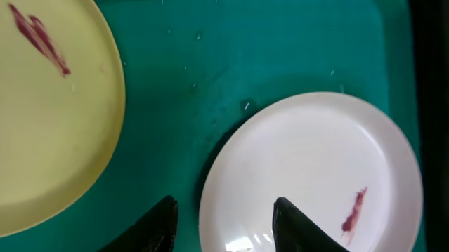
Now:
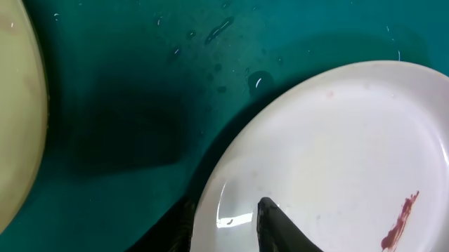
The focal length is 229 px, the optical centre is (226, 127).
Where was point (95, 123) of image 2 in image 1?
[143, 128]
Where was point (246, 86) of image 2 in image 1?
[239, 107]
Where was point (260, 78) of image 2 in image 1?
[248, 103]
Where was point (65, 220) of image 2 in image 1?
[118, 193]
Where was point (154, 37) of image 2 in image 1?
[182, 77]
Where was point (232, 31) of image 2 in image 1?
[229, 73]
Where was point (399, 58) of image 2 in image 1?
[339, 90]
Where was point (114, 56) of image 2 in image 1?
[157, 88]
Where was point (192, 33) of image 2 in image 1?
[205, 75]
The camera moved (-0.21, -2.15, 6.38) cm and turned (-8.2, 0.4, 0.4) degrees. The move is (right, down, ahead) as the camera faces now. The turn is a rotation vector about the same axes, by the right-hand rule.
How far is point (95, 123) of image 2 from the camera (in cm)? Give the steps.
Match in image 1: (143, 128)
Lens distortion: small
Corrected for the turn = (143, 128) rotated by (8.2, -0.4, -0.4) degrees = (140, 96)
Disparity in x = 140 − 95 = 45 px
Pixels from centre = 140 − 226 = -86 px
Depth = (focal length × move right − pixels from centre × move ahead) ÷ disparity = (229 × (-0.21) − (-86) × 6.38) ÷ 45 = (-48.09 − (-548.68)) ÷ 45 = 500.59 ÷ 45 = 11.1 cm
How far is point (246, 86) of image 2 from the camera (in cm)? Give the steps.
Match in image 1: (239, 107)
Lens distortion: small
Corrected for the turn = (239, 107) rotated by (8.2, -0.4, -0.4) degrees = (237, 73)
Disparity in y = 73 − 86 = -13 px
Pixels from centre = 73 − 127 = -54 px
Depth = (focal length × move down − pixels from centre × move ahead) ÷ disparity = (229 × (-2.15) − (-54) × 6.38) ÷ (-13) = (-492.35 − (-344.52)) ÷ (-13) = -147.83 ÷ (-13) = 11.4 cm
